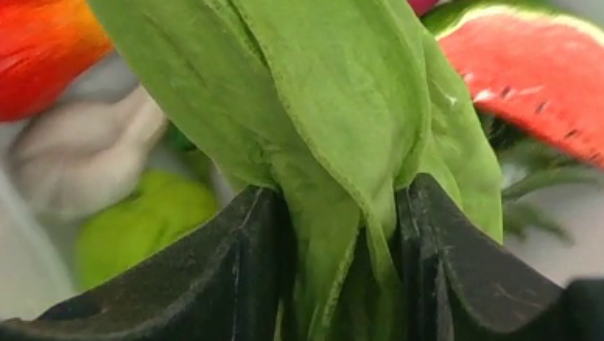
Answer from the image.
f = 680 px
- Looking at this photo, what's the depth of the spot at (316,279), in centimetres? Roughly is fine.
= 12
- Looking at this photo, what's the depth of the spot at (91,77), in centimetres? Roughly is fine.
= 32
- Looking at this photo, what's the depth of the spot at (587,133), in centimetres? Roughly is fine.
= 31
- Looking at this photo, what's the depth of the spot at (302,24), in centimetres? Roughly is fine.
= 11
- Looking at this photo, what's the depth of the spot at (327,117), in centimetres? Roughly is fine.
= 11
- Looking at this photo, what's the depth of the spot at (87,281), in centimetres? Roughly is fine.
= 29
